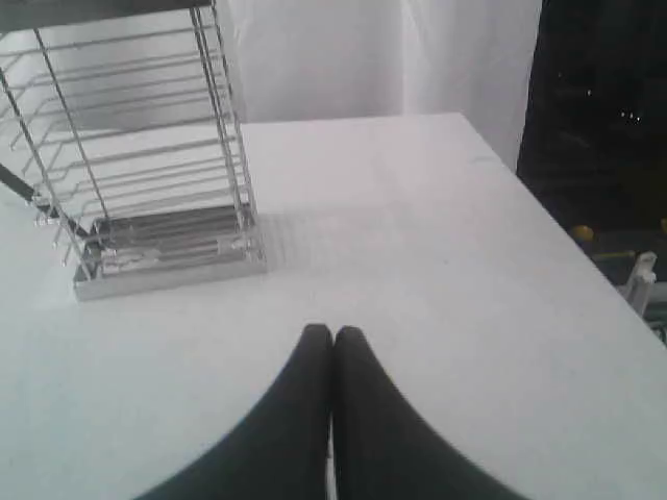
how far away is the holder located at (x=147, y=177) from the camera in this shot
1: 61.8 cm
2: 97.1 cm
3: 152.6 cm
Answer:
1
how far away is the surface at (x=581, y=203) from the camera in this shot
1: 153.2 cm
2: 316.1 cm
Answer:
1
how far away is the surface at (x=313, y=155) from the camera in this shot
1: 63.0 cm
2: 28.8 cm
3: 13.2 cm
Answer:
1
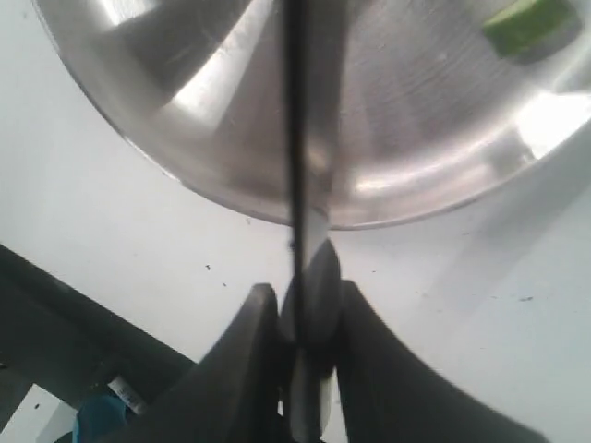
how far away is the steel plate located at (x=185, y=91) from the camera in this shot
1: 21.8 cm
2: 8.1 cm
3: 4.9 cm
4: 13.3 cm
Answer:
1
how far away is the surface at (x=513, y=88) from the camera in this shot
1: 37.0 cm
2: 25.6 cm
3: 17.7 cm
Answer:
3
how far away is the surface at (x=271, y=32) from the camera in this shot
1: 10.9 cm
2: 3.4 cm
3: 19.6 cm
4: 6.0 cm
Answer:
3
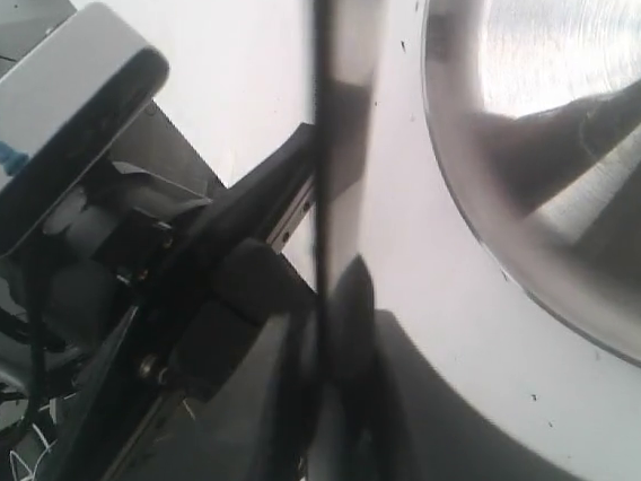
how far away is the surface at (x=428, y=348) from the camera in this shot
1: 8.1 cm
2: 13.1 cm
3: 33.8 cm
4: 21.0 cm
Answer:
3
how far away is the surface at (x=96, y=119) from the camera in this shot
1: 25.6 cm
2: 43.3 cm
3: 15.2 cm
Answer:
3
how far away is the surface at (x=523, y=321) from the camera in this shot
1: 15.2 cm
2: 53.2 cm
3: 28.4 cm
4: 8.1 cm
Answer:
3
